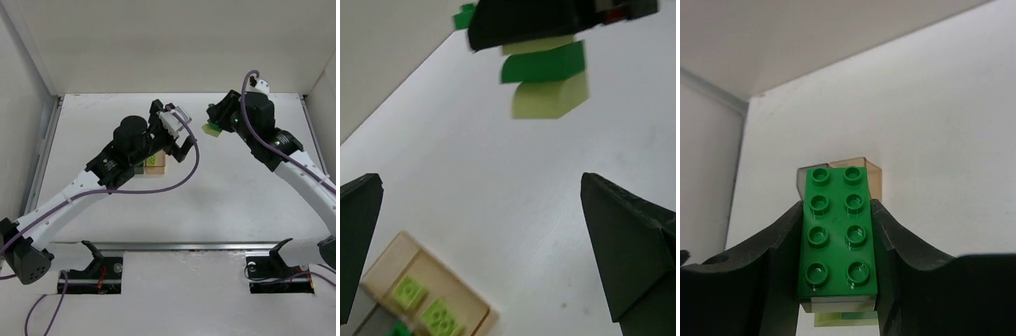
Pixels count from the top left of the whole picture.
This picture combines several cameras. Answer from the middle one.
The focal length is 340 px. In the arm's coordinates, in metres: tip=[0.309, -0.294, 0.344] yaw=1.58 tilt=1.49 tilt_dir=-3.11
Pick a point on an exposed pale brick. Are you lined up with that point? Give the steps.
Exposed pale brick: at (551, 96)
Spot straight below the gripper: (556, 301)
Offset right in the picture: about 0.036 m
Offset up in the picture: about 0.063 m
Picture right, in the arm's axes = (cos(yaw), sin(yaw)) = (cos(1.58), sin(1.58)) = (-0.009, 1.000)
Picture up, in the arm's axes = (-sin(yaw), cos(yaw)) = (-1.000, -0.009)
Move = offset right * picture right + offset up * picture up = 0.036 * (-0.009, 1.000) + 0.063 * (-1.000, -0.009) = (-0.063, 0.035) m
Target = tip + move = (0.309, -0.294) + (-0.063, 0.035) = (0.246, -0.259) m
Length of the move = sqrt((-0.063)^2 + 0.035^2) = 0.072 m
Lined up (within 0.02 m)? 0.072 >= 0.02, so no
